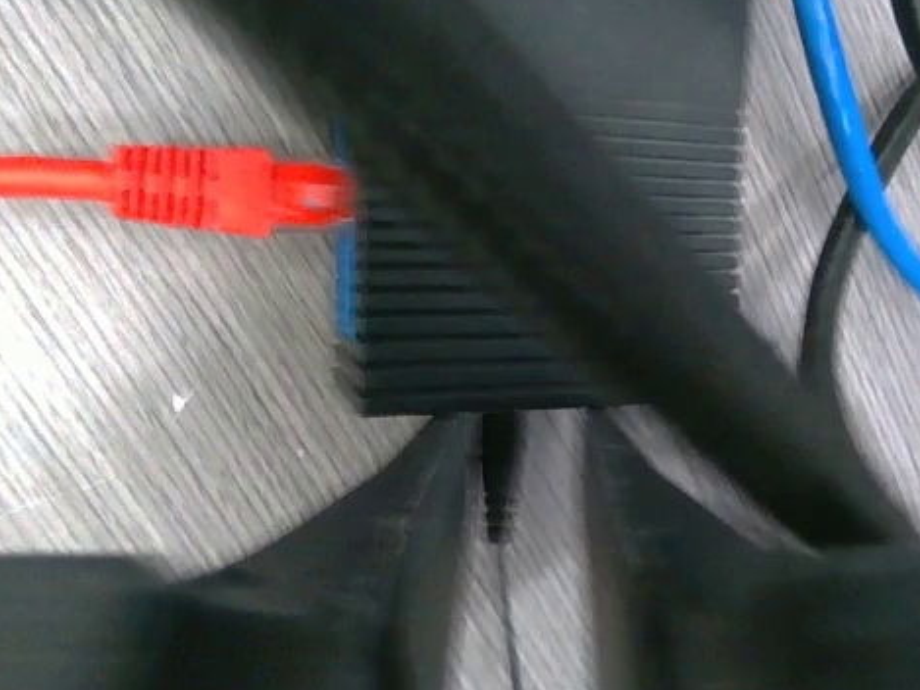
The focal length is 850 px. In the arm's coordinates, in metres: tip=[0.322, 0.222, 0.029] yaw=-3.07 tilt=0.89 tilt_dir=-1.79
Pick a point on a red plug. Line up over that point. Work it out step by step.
Red plug: pixel (238, 191)
Spot straight below the gripper: (506, 411)
Offset right in the picture ≈ -0.046 m
Offset up in the picture ≈ 0.037 m
Picture right, in the arm's axes = (cos(yaw), sin(yaw)) = (cos(-3.07), sin(-3.07)) = (-0.997, -0.072)
Picture up, in the arm's axes = (-sin(yaw), cos(yaw)) = (0.072, -0.997)
Move = offset right * picture right + offset up * picture up = -0.046 * (-0.997, -0.072) + 0.037 * (0.072, -0.997) = (0.049, -0.034) m
Goal = tip + move = (0.322, 0.222) + (0.049, -0.034) = (0.371, 0.188) m
Length of the move = sqrt(0.049^2 + (-0.034)^2) = 0.060 m
Lined up before the move (within 0.02 m)? 0.060 >= 0.02, so no
